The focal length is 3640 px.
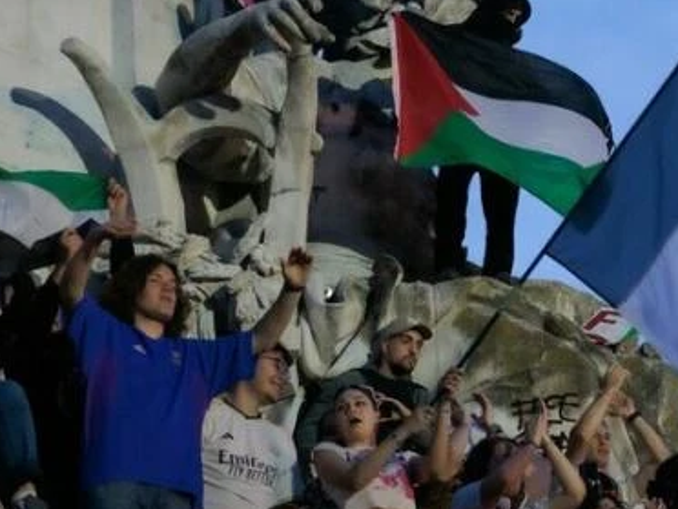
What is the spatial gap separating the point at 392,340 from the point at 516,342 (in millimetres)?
4455

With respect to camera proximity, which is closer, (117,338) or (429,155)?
(117,338)

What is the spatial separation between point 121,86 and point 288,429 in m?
2.86

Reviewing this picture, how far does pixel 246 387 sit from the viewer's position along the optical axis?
58.1 ft

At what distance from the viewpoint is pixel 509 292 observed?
2382 cm

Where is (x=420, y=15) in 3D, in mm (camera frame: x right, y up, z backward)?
(532, 1567, -23896)

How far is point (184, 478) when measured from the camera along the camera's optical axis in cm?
1663

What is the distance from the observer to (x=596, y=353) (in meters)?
23.8

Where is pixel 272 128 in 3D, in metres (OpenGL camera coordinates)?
(-0.42, 0.80, -23.10)

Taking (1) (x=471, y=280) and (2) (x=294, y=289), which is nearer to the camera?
(2) (x=294, y=289)

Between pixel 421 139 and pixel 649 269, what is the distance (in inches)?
73.4

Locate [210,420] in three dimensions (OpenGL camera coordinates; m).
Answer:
(-0.62, -0.80, -17.60)

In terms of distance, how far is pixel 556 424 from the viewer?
23.3 m

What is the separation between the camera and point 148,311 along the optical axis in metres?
17.2

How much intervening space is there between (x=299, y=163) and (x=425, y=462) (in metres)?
5.09

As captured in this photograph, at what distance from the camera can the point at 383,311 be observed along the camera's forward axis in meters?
22.8

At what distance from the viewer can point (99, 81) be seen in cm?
2240

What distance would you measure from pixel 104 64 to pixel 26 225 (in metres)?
2.13

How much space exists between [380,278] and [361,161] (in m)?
2.16

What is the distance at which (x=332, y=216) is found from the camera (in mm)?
24512
